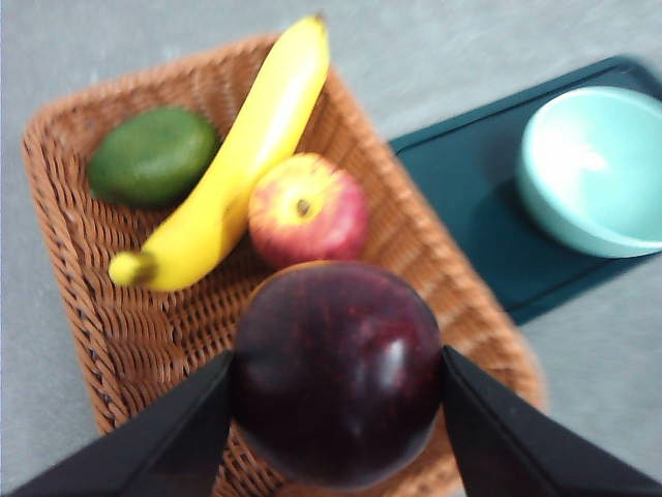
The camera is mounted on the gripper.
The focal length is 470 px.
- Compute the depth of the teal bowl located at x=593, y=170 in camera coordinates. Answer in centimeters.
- 36.2 centimeters
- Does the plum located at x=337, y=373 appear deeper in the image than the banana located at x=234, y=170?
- No
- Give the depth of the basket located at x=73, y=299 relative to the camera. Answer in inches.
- 9.5 inches
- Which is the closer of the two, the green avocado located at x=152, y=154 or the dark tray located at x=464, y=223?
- The green avocado
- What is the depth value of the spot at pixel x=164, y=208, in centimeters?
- 31.3 centimeters
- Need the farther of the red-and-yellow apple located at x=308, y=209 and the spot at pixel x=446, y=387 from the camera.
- The red-and-yellow apple located at x=308, y=209
